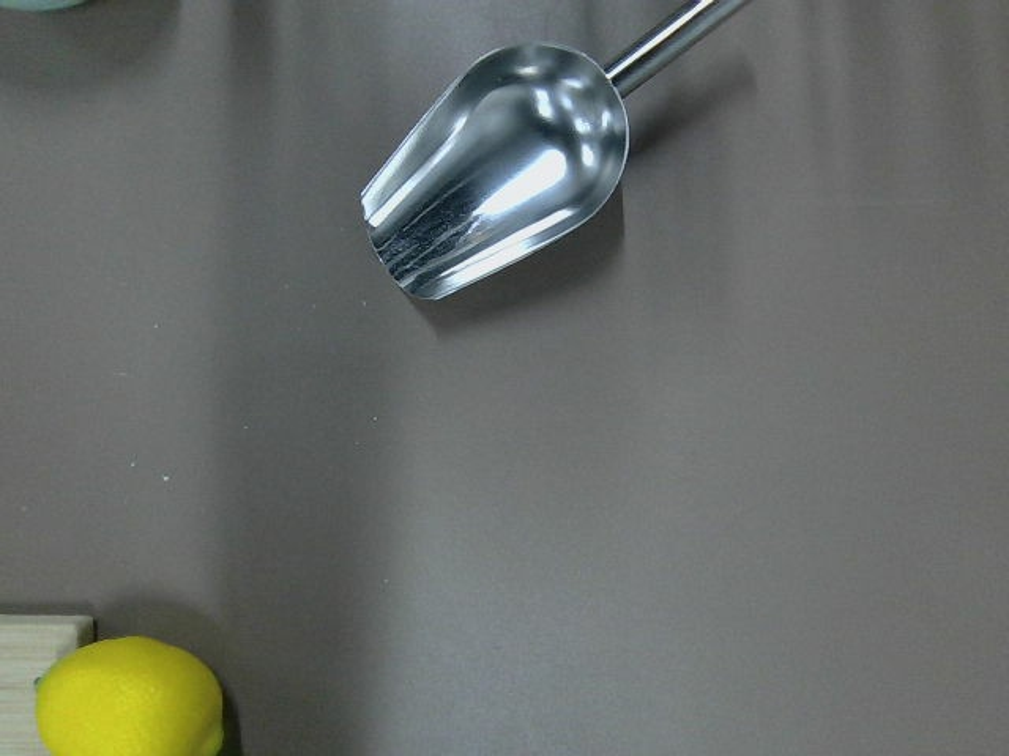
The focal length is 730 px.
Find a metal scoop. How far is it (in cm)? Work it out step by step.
Location: (516, 156)
Endpoints: (486, 55), (615, 184)
Size in pixels = √((615 − 486)² + (184 − 55)²) = 182 px
Physical size ≈ 9.0 cm
Depth = focal length × physical size / size in pixels = 730 × 9.0 / 182 = 36.1 cm
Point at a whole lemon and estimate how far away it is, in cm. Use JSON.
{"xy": [123, 696], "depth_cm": 33.9}
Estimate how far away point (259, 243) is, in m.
0.397
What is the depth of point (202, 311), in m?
0.397
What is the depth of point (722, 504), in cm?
38.6
